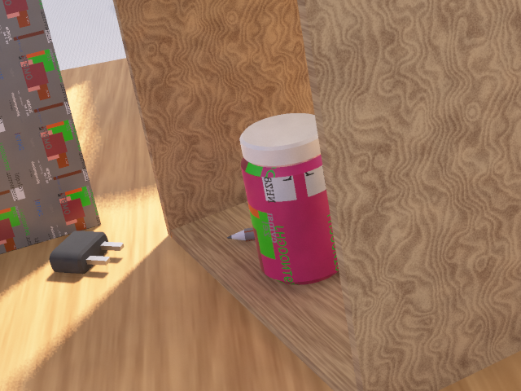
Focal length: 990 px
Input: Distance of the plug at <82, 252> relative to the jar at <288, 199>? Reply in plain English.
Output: roughly 0.197 meters
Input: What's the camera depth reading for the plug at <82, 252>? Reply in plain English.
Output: I'd estimate 0.763 meters.
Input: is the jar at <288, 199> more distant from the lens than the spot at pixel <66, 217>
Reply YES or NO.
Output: NO
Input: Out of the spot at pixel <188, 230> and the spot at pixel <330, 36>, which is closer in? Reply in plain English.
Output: The spot at pixel <330, 36> is the nearer one.
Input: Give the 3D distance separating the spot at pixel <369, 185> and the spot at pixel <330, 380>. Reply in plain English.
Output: Approximately 0.143 meters.
